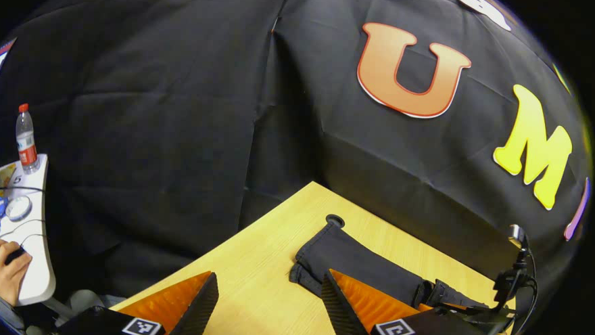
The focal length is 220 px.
### please estimate depth for the jeans at (359, 260)
(in centimeters) Roughly is fine.
42 cm

### How far away does the spot at pixel (275, 128) sit from the point where this was shot, in centimeters? Roughly is fine.
73 cm

### What's the depth of the spot at pixel (293, 246) in this frame, in centimeters? Roughly is fine.
42 cm

### Of the spot at pixel (253, 134) and the spot at pixel (171, 212), which has the smaller depth?
the spot at pixel (171, 212)

### If you measured from the camera, would the spot at pixel (225, 68) or the spot at pixel (260, 295) be closer?
the spot at pixel (260, 295)

### Compute the depth of the spot at pixel (186, 320) in camera coordinates. (in centimeters) Roughly is fine.
7 cm

### What's the distance between the jeans at (359, 260) and the spot at pixel (186, 320), in centimeters? Roughly is fine.
43 cm

### Based on this photo, what's the distance between the spot at pixel (293, 246) and the spot at pixel (253, 134), in centimeters? Roughly is fine.
49 cm

